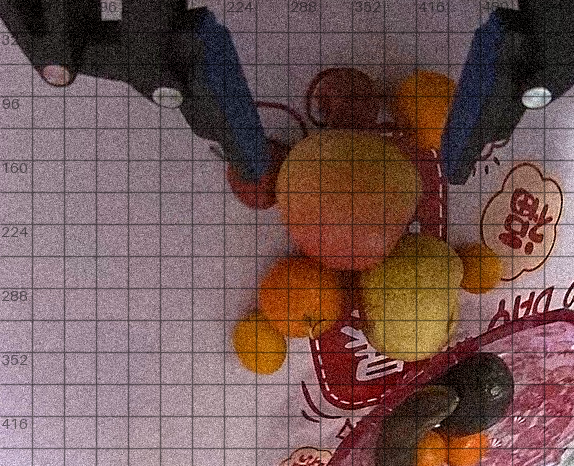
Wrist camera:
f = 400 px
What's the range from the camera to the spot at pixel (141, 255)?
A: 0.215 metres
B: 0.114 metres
A
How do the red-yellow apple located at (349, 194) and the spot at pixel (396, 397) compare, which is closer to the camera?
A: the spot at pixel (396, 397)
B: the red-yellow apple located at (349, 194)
B
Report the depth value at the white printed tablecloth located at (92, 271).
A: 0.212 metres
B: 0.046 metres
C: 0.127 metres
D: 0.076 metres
A
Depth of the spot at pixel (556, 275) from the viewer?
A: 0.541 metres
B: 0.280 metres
B
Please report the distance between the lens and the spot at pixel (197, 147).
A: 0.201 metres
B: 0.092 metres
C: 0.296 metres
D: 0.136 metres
A
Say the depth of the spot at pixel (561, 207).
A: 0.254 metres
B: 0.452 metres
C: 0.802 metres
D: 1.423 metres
A
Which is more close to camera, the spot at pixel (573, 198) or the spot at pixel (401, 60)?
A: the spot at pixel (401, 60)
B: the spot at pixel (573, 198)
A
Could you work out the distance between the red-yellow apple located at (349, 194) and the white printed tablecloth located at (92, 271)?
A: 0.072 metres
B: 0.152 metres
B
